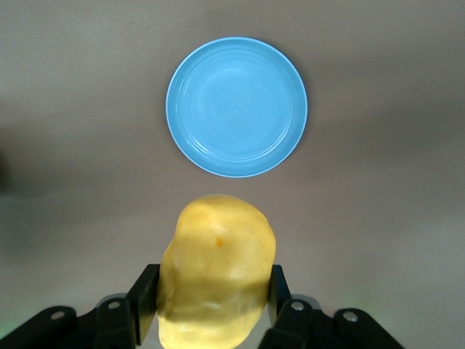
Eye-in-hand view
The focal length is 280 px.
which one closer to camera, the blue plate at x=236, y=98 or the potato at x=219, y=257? Closer: the potato
